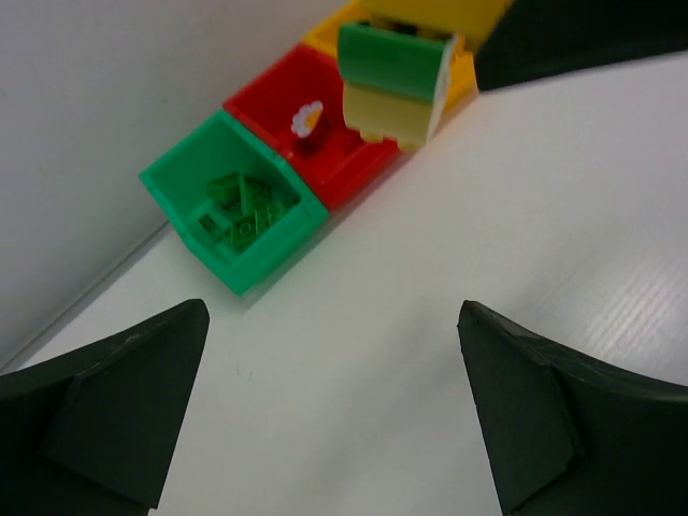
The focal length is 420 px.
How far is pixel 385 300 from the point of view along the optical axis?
1.237 feet

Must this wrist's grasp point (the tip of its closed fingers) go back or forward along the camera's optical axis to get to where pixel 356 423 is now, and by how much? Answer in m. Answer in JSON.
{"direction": "forward", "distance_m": 0.183}

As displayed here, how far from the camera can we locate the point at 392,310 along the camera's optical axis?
370 mm

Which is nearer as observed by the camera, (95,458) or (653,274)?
(95,458)

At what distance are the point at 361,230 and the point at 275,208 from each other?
9.6 cm

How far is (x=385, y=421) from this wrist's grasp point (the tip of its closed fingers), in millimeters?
210

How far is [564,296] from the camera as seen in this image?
1.074 ft

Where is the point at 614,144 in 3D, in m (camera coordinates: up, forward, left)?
(0.108, 0.377, -0.243)

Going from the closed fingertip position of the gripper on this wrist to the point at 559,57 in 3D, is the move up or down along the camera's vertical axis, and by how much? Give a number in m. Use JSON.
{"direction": "up", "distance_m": 0.073}

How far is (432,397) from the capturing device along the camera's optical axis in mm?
323

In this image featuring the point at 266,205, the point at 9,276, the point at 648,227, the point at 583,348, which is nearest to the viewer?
the point at 583,348

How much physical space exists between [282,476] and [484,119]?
392mm

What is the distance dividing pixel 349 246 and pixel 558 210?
0.630 ft

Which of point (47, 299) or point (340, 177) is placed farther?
point (47, 299)

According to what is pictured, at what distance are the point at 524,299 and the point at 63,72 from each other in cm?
49.8

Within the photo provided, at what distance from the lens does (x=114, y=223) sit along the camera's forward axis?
54.5 cm

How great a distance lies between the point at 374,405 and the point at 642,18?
0.967 ft

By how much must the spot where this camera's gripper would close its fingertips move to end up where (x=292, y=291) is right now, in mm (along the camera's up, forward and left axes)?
(-12, 265, 47)

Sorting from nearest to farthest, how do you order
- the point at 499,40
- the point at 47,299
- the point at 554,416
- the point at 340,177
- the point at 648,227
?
the point at 554,416, the point at 499,40, the point at 648,227, the point at 340,177, the point at 47,299

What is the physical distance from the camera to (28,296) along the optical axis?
52.7cm

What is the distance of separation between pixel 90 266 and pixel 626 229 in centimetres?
60.9

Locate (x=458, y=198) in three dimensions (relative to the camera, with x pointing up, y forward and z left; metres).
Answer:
(0.063, 0.404, -0.107)

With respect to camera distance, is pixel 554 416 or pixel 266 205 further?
pixel 266 205

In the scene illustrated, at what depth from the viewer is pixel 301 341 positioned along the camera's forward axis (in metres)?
0.38

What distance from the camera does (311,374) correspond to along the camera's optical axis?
366 millimetres

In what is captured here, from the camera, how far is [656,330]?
11.61 inches

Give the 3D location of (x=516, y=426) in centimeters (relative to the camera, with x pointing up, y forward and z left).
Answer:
(-3.9, 10.0, -4.1)
